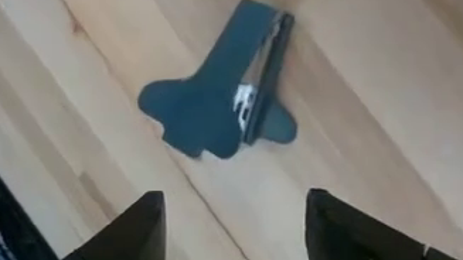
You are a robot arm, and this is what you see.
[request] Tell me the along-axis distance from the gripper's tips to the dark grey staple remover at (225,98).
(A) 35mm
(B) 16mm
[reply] (A)
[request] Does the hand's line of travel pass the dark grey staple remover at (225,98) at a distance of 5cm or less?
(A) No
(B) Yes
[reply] (B)
